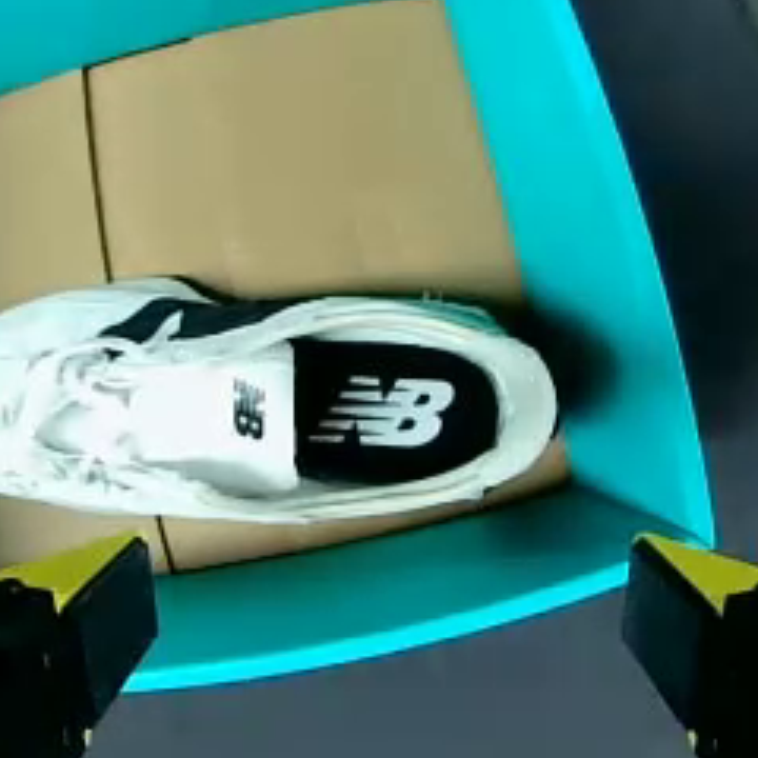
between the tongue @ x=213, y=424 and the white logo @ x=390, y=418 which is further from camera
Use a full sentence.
From the camera's viewpoint, the farther of the tongue @ x=213, y=424 and the white logo @ x=390, y=418 is the white logo.

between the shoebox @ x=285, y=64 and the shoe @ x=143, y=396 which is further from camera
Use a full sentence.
From the camera's viewpoint, the farther of the shoebox @ x=285, y=64 and the shoe @ x=143, y=396 is the shoebox.

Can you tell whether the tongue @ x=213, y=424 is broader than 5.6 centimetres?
No.

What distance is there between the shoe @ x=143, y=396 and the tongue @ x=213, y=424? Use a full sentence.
The shoe @ x=143, y=396 and the tongue @ x=213, y=424 sit about 3.0 centimetres from each other.

